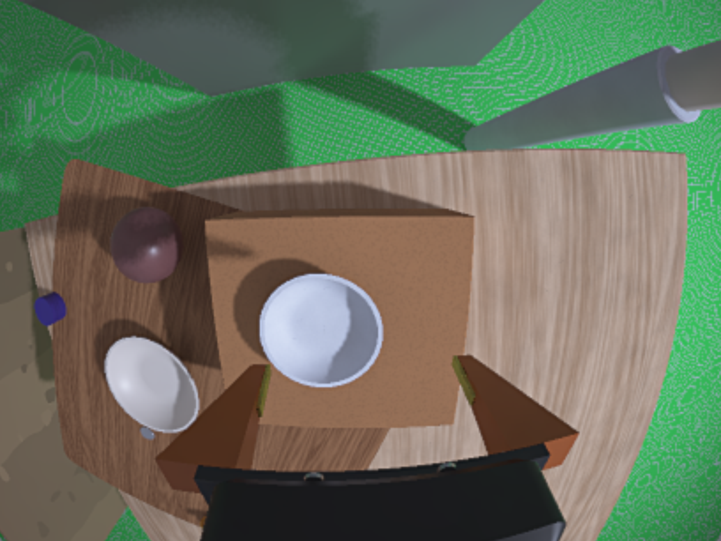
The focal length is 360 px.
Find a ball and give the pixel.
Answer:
[147, 244]

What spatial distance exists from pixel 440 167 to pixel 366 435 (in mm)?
276

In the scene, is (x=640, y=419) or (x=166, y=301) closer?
(x=166, y=301)

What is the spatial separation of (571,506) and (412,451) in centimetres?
31.6

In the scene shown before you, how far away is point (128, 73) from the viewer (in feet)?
3.00

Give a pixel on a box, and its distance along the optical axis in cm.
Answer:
(382, 262), 23.3 cm

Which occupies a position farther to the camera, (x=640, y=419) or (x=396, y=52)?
(x=396, y=52)

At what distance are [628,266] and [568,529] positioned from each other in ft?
1.46

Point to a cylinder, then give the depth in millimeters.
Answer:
[50, 308], 294 millimeters

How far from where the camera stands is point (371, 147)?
1.00 metres

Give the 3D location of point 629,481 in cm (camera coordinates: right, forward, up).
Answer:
(154.4, 138.8, -119.2)

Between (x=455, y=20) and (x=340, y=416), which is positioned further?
(x=455, y=20)

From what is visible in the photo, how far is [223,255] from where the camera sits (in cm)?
23.1

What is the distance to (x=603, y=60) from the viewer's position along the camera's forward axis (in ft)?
3.02

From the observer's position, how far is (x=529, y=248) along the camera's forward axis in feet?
1.01

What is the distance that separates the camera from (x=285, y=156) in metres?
1.00

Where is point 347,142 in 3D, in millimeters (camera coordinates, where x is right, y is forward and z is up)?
(-35, 994, 370)

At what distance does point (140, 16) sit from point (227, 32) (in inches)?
7.42

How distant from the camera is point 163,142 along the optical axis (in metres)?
0.98

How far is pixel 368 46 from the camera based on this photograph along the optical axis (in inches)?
29.46

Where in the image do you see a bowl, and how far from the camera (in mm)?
(320, 329), 239 mm
